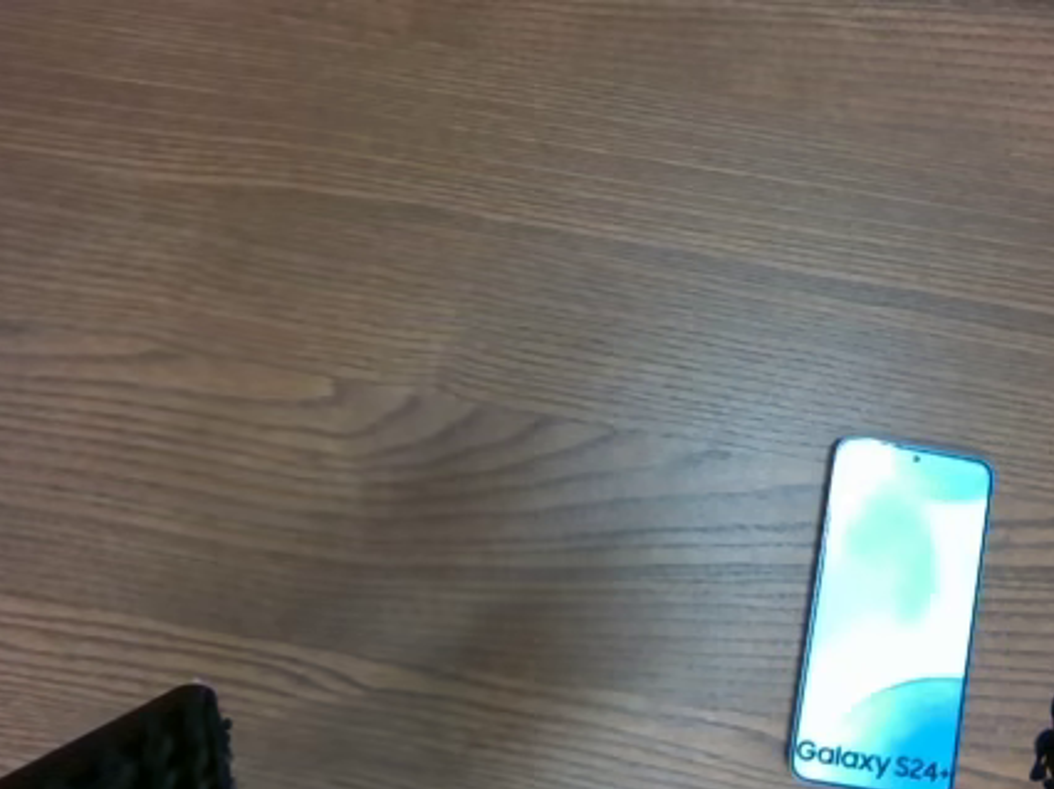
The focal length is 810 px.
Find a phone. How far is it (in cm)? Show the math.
Position in the image: (879, 703)
Edge pixels: (812, 607), (971, 629)
Apparent size = √((971 - 812)² + (629 - 607)²) = 161 px
Physical size ≈ 7.4 cm
Distance = focal length × physical size / apparent size = 810 × 7.4 / 161 = 37.2 cm
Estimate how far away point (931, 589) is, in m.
0.368
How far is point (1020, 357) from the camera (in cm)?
38.8
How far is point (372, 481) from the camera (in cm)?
37.1
